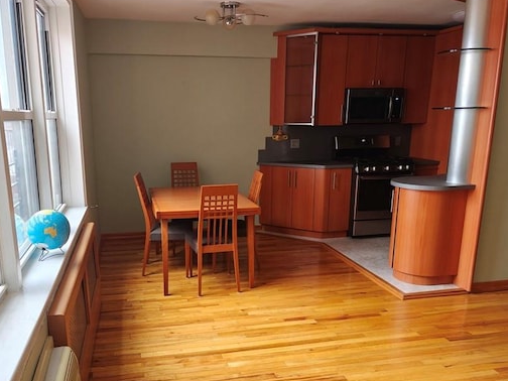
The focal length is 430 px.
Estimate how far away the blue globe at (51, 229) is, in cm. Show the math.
Edges: (26, 229), (70, 229)
Actual size: about 22.8 cm
Size in pixels = 70 - 26 = 44 px
Depth = focal length * actual size / size in pixels = 430 * 22.8 / 44 = 222.8 cm
